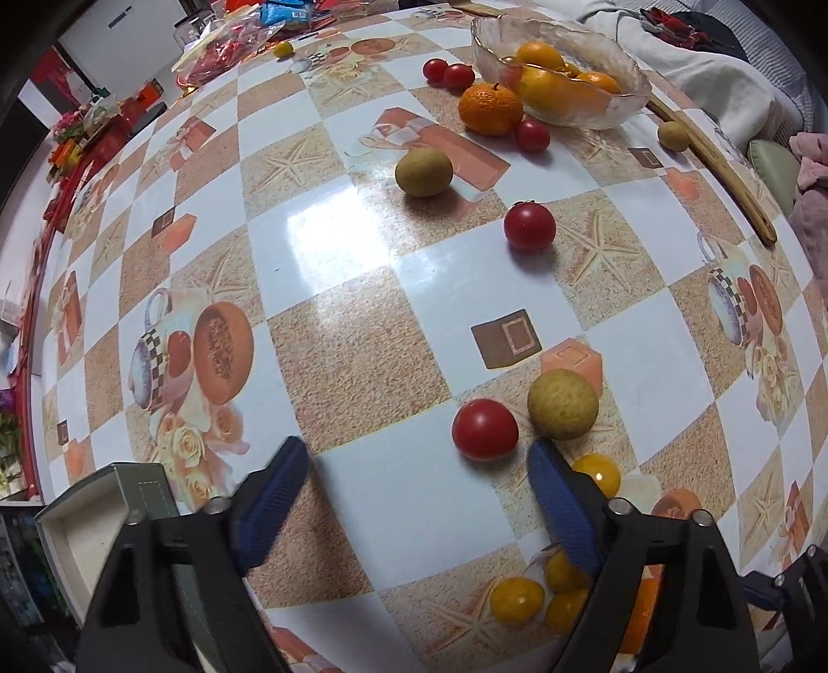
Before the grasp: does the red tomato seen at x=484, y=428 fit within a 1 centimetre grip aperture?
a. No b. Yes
a
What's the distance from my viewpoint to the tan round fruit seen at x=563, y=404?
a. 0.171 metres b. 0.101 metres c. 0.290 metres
b
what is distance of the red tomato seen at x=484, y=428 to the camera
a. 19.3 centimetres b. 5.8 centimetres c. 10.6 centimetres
c
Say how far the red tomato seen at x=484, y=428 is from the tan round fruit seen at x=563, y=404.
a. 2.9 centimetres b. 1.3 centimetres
a
